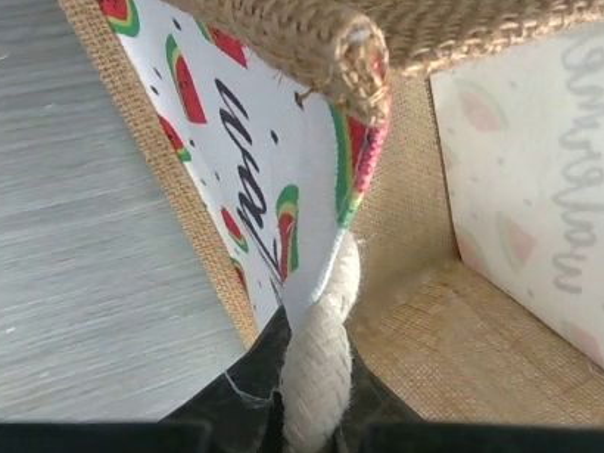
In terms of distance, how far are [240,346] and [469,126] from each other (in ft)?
0.522

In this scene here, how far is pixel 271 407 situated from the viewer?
0.085m

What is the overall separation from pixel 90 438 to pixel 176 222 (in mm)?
230

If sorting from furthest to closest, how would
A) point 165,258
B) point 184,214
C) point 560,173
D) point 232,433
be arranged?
point 165,258 → point 184,214 → point 560,173 → point 232,433

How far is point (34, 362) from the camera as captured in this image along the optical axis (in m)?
0.265

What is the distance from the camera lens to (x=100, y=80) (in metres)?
0.221

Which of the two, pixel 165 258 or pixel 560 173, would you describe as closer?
pixel 560 173

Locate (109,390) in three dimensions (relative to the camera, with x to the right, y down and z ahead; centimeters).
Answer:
(-9.7, 8.3, 28.8)

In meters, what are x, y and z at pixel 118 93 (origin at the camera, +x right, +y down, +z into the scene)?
(-0.068, -0.049, 0.217)

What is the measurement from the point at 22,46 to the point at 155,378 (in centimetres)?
16.8

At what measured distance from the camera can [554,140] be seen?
215mm

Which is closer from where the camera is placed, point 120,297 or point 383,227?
point 120,297

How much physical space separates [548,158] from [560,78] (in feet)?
0.109

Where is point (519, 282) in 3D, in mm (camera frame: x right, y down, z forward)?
(104, 27, 273)

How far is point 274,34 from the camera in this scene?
8.4 centimetres

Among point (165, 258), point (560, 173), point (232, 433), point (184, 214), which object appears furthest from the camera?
point (165, 258)

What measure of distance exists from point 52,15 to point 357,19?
0.170 metres

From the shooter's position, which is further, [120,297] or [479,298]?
[479,298]

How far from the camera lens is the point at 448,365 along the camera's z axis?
0.862 feet

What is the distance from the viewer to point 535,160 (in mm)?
228

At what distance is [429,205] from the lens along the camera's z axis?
293mm

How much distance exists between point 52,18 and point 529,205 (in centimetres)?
19.8

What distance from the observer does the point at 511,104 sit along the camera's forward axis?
224mm
